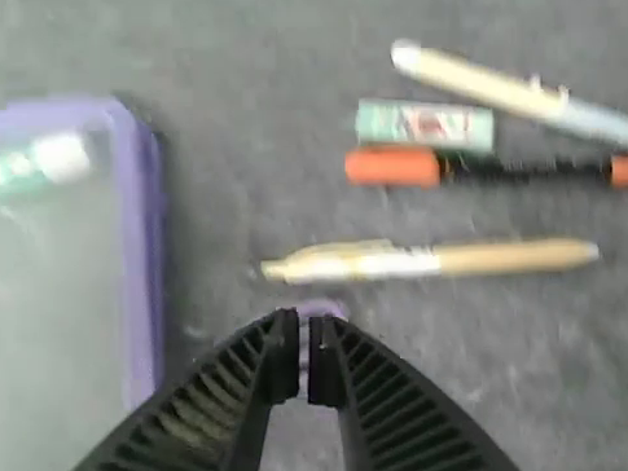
Question: Tell me the distance between the camera and pixel 197,29. [cm]
Answer: 31.0

Question: How far is pixel 556,163 away from pixel 606,360? [cm]
Answer: 8.9

Question: How far into the scene is pixel 187,149, counting from the camera? [cm]
Answer: 29.4

Question: How much distance separates the camera from pixel 606,360? [cm]
Answer: 23.8

Question: Depth of pixel 556,163 from the viewer? [cm]
Answer: 26.0

Question: Estimate the true distance between pixel 187,149 and pixel 197,29. [cm]
Answer: 6.7

Question: What's the depth of pixel 412,439 in this frame? [cm]
Answer: 9.3

Question: Checking: how far is pixel 412,439 from pixel 616,286? [cm]
Answer: 19.0

